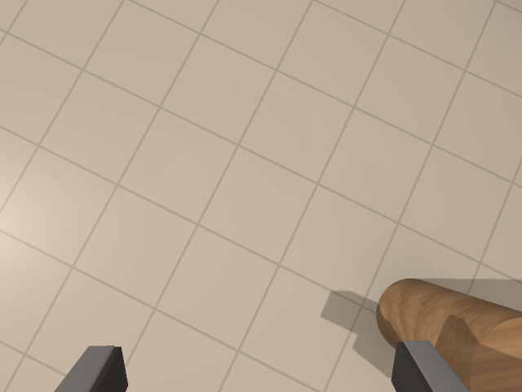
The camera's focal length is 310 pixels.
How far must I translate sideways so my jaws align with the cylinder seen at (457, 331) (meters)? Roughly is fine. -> 0.07 meters to the right
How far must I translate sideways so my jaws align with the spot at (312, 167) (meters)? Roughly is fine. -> 0.03 meters to the right
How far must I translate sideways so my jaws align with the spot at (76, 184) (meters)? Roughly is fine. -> 0.11 meters to the left
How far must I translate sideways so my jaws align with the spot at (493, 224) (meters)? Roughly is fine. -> 0.14 meters to the right
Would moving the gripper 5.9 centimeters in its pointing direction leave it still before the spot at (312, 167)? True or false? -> True
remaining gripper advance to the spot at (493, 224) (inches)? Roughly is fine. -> Approx. 4 inches
